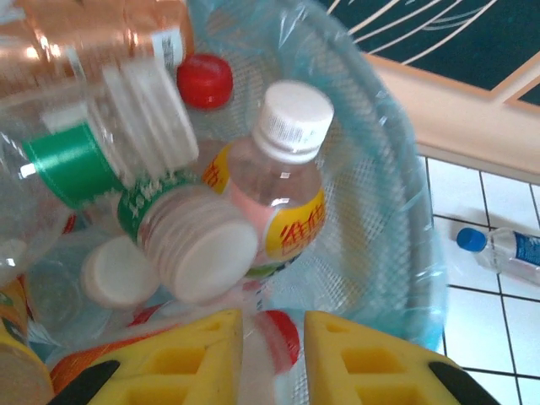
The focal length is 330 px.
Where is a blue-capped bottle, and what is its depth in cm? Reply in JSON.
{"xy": [504, 251], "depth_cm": 42.9}
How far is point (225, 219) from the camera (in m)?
0.12
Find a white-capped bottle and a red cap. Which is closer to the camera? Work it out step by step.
White-capped bottle: at (265, 172), depth ≈ 13.8 cm
Red cap: at (205, 75), depth ≈ 17.1 cm
Compare the depths: 13.8 < 17.1
Closer: white-capped bottle
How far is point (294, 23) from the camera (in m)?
0.15
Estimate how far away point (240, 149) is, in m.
0.14
